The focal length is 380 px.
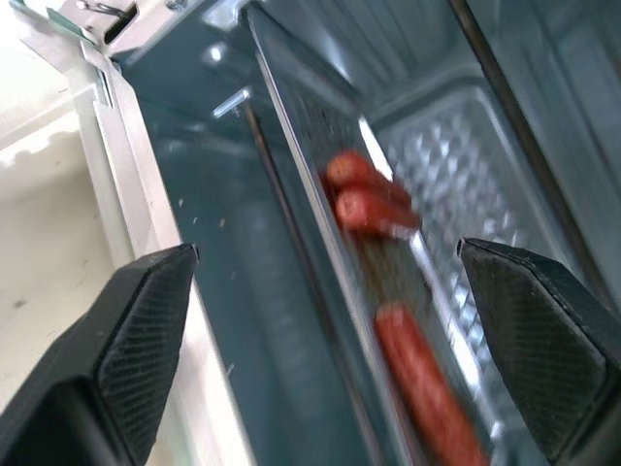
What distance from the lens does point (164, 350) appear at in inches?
3.00

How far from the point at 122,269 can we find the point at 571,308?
0.08 metres

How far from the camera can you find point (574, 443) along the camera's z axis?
0.204 ft

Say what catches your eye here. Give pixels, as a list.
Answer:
- sausage tray (456, 205)

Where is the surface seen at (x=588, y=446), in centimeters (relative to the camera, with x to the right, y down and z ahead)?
(4.5, 3.4, 6.0)

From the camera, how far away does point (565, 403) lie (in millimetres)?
63

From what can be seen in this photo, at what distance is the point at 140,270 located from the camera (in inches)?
2.90

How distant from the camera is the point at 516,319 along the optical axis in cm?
7.6

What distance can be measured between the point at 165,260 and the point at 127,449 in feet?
0.12

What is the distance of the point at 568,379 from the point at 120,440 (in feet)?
0.24

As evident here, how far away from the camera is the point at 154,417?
0.243 ft

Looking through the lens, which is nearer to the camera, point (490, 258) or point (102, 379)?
point (102, 379)

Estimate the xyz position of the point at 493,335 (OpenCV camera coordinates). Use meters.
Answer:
(0.042, 0.023, 0.085)

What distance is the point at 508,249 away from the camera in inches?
3.33

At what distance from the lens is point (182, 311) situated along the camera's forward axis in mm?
88

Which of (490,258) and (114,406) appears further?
(490,258)
